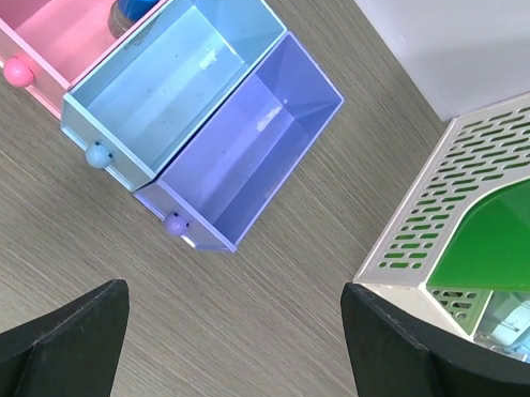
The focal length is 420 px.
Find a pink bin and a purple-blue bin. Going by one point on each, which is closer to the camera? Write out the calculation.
Pink bin: pixel (44, 32), depth ≈ 31.6 cm
Purple-blue bin: pixel (213, 192), depth ≈ 37.2 cm
Compare the depths: 31.6 < 37.2
Closer to the camera: pink bin
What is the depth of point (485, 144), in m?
0.434
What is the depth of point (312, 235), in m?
0.420
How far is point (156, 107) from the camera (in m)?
0.351
